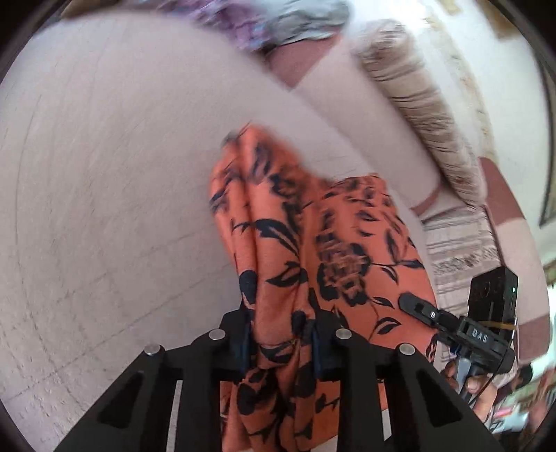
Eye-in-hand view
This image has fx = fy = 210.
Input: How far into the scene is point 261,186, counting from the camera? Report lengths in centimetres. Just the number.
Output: 13.1
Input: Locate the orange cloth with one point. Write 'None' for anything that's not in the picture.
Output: 278,250
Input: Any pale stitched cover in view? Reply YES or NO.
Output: YES.
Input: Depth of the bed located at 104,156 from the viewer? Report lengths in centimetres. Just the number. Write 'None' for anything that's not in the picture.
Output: 12.2
